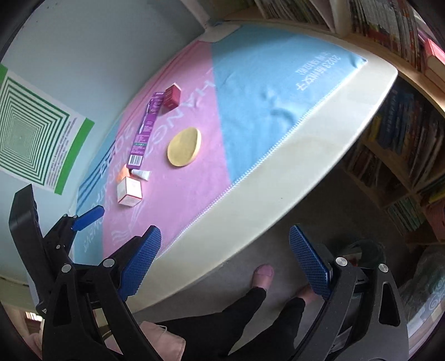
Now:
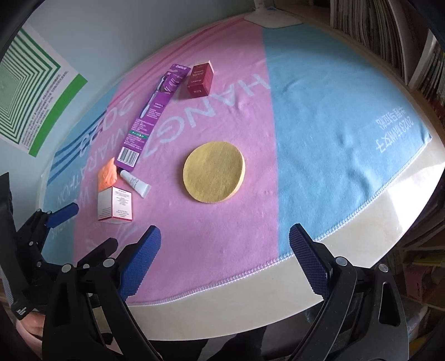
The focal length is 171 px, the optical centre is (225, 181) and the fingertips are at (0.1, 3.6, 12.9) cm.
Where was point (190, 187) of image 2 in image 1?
[173, 160]
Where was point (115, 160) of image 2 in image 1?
[127, 165]
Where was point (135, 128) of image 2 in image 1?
[137, 140]
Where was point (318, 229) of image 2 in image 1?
[255, 156]
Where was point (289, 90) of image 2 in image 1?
[227, 82]
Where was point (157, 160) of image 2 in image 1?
[153, 155]
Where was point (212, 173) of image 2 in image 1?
[183, 147]
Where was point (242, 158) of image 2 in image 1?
[198, 131]
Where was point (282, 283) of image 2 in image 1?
[239, 204]
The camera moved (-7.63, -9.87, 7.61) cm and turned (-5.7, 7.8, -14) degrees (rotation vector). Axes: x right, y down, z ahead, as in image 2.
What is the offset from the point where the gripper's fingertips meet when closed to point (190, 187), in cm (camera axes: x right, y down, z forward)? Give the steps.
Match in image 1: (173, 160)
Lens distortion: small
With the camera's turn undone = (173, 160) rotated by (5.7, -7.8, 14) degrees = (155, 125)
Shift in y = 125 − 187 = -62 px
Pixels from centre = 125 − 181 = -56 px
Depth = (focal length × move down − pixels from centre × move ahead) ÷ shift = (171 × (-9.87) − (-56) × 7.61) ÷ (-62) = (-1687.77 − (-426.16)) ÷ (-62) = -1261.61 ÷ (-62) = 20.3 cm
Right of the camera = (x − centre x) × depth ÷ focal length = (190 − 225) × 20.3 ÷ 171 = -4.2 cm
Down from the camera = (y − centre y) × depth ÷ focal length = (187 − 181) × 20.3 ÷ 171 = 0.7 cm
Offset = (right, down, depth) − fingertips = (-4.2, 0.7, 20.3) − (0.1, 3.6, 12.9) = (-4.3, -2.9, 7.4) cm
Would the fingertips close on that exact spot? no
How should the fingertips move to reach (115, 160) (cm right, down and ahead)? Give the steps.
Match in image 1: (127, 165)
Lens distortion: too large to triangulate
Estimated depth ≈ 24.0 cm
Right of the camera ≈ -18.1 cm
Down from the camera ≈ -3.3 cm
Offset = (right, down, depth) − fingertips = (-18.1, -3.3, 24.0) − (0.1, 3.6, 12.9) = (-18.2, -6.9, 11.1) cm
Would the fingertips close on that exact spot? no
